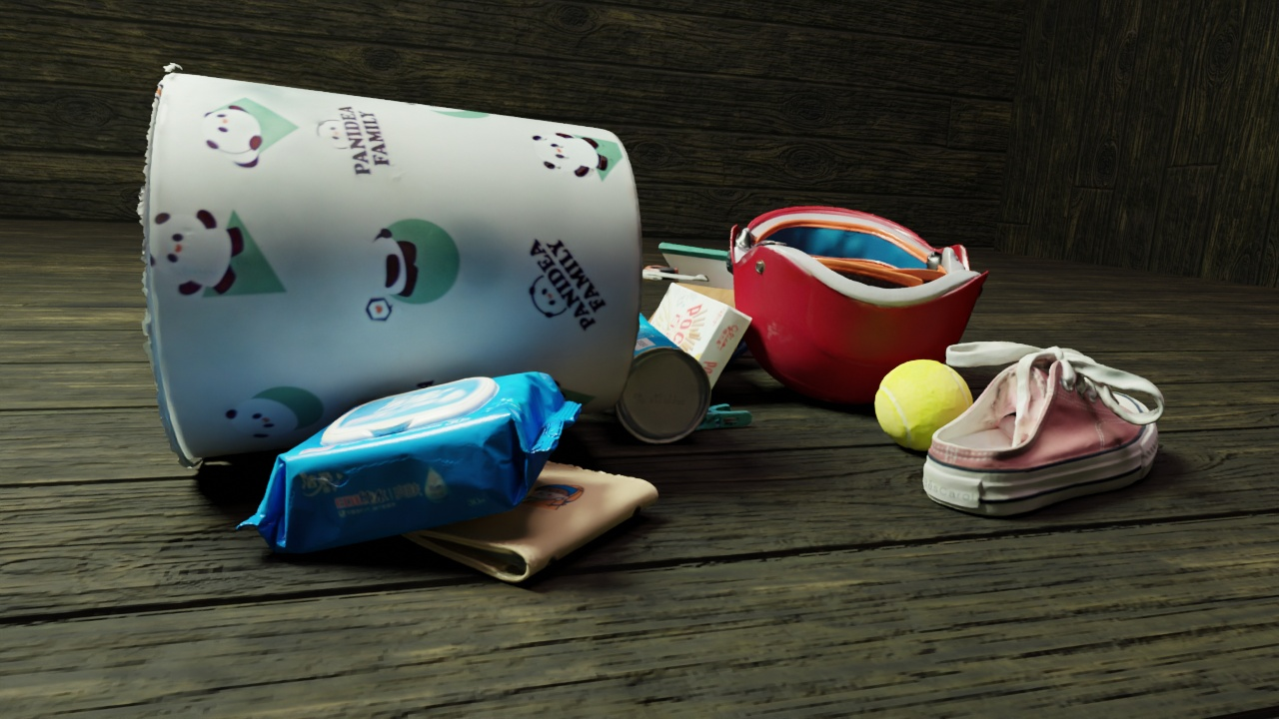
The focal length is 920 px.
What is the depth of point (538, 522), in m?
0.46
